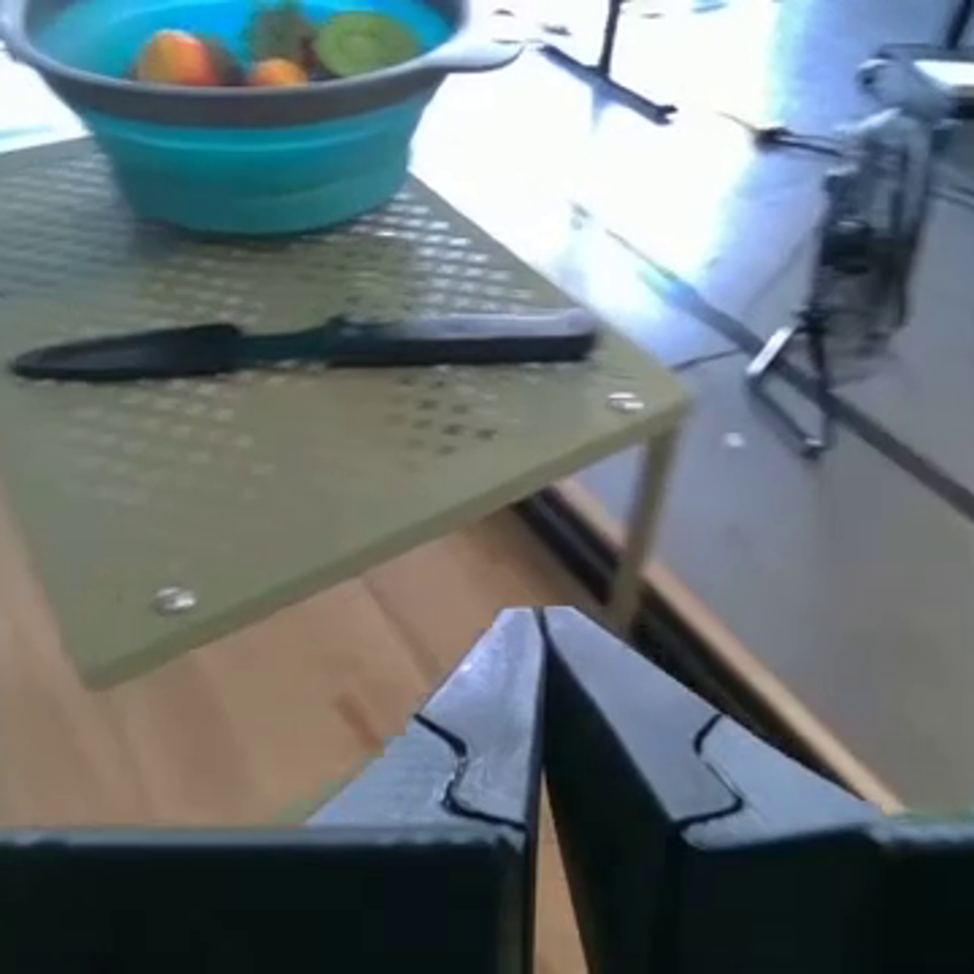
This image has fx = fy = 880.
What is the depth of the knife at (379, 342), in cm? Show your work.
True size ≈ 21.5 cm
Edges: (17, 358), (595, 333)
Size in the image = √((595 − 17)² + (358 − 333)²) = 579 px
Distance = focal length × true size ÷ size in the image = 880 × 21.5 ÷ 579 = 32.7 cm
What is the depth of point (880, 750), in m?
1.36
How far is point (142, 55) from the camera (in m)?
0.37
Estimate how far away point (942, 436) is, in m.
1.91
